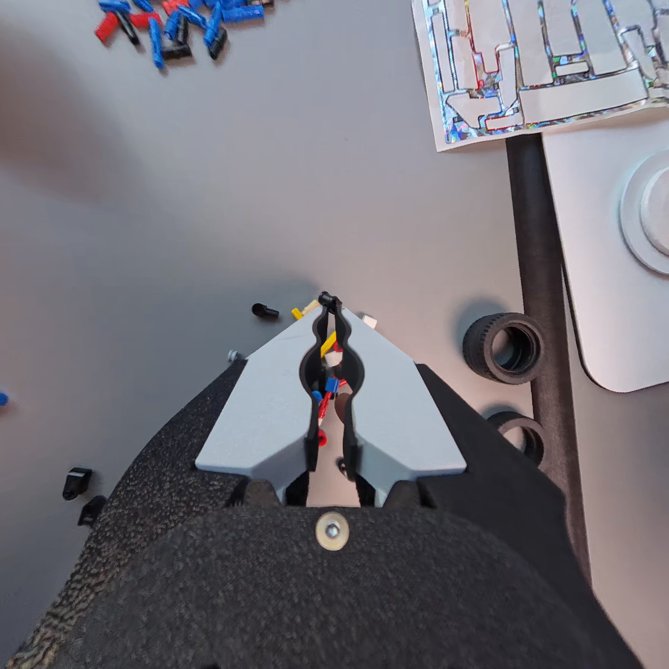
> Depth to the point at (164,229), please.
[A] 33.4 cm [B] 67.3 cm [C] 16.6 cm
C
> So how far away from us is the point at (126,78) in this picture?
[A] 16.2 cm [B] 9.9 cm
A
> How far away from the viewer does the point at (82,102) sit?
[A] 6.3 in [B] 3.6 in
A
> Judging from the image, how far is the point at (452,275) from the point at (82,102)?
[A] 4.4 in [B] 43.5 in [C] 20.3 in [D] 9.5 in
D
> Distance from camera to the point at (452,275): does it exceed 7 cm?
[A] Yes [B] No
A
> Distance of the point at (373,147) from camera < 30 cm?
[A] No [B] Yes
B
